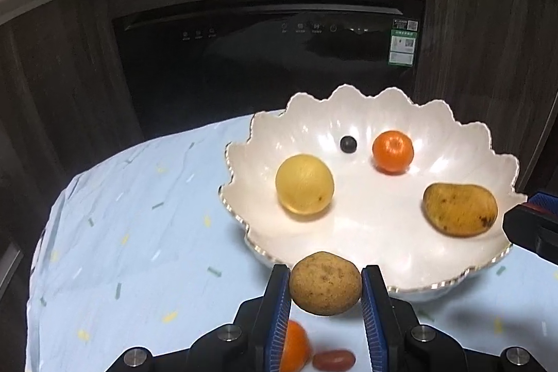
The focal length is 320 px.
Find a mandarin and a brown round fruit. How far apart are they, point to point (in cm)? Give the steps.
Mandarin: at (392, 151), depth ≈ 33.8 cm
Brown round fruit: at (325, 283), depth ≈ 10.8 cm
Difference in the image plane ≈ 10.6 cm
Depth difference = 33.8 - 10.8 = 23.0 cm
Distance = √(difference in the image plane² + depth difference²) = √(10.6² + 23.0²) = 25.3 cm
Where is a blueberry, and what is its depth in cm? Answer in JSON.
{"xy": [348, 144], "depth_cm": 38.1}
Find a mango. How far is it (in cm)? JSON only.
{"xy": [459, 208], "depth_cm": 27.0}
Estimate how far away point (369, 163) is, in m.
0.37
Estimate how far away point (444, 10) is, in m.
0.44
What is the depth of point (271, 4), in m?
0.46
